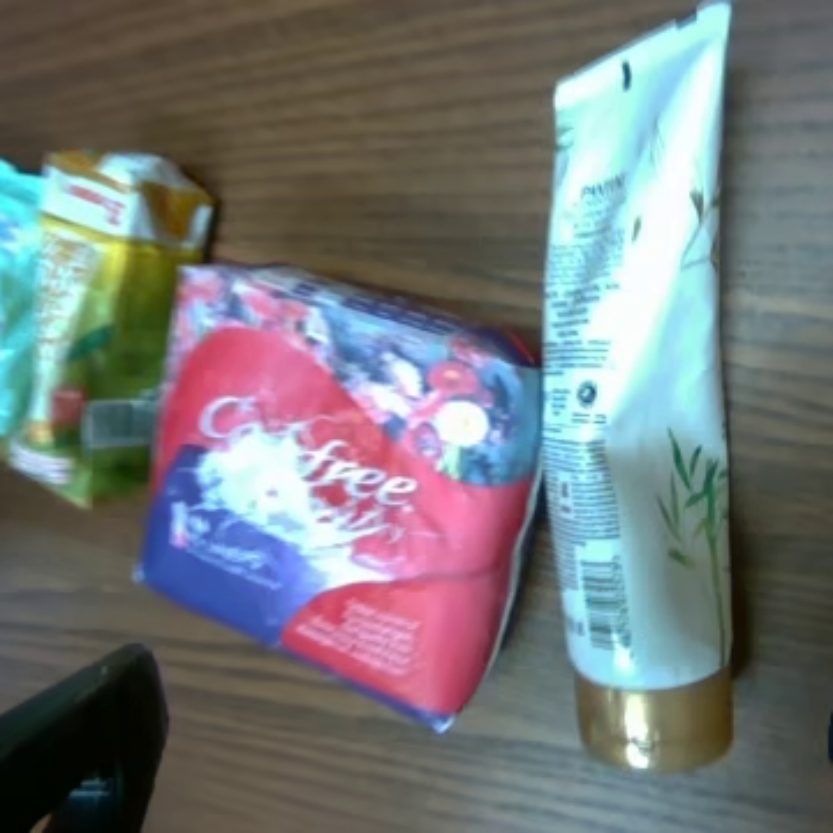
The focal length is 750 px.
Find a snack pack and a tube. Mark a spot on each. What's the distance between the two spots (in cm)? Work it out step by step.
Snack pack: pixel (343, 505), depth ~ 22.2 cm
Tube: pixel (635, 408), depth ~ 21.0 cm
Difference across the image ~ 8.9 cm
Depth difference = 22.2 - 21.0 = 1.2 cm
Straight-line distance = sqrt(difference across the image**2 + depth difference**2) = sqrt(8.9**2 + 1.2**2) = 9.0 cm
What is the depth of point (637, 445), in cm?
21.3
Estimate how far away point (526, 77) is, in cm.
25.9
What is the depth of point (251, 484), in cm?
23.2
